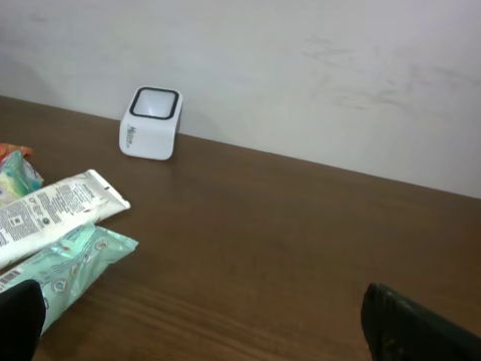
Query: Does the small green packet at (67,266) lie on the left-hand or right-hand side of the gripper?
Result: My answer: left.
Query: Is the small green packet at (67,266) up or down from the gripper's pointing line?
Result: Move the gripper down.
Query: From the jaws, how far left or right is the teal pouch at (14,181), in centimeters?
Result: About 21.4 centimeters to the left.
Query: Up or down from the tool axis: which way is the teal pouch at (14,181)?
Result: Move the gripper down.
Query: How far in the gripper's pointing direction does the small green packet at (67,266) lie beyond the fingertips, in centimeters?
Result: Approximately 15.3 centimeters.
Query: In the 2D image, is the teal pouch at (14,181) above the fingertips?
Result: Yes.
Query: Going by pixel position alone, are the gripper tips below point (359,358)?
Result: No.
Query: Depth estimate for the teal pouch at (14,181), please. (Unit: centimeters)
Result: 36.7 centimeters.
